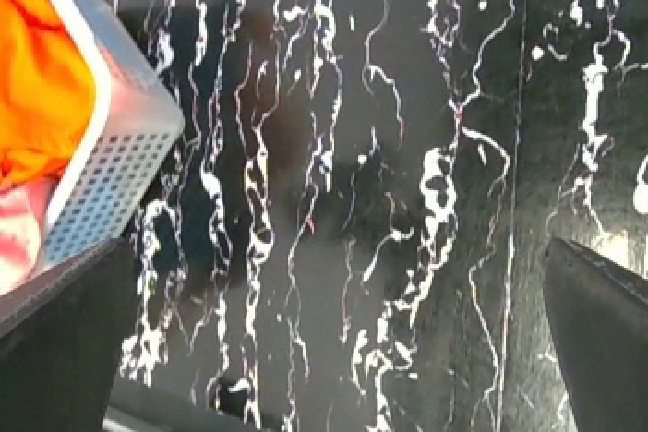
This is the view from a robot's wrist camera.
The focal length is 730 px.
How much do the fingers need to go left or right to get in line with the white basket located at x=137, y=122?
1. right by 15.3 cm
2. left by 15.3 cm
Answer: 2. left by 15.3 cm
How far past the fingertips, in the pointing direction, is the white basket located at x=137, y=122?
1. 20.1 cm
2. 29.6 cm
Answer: 2. 29.6 cm
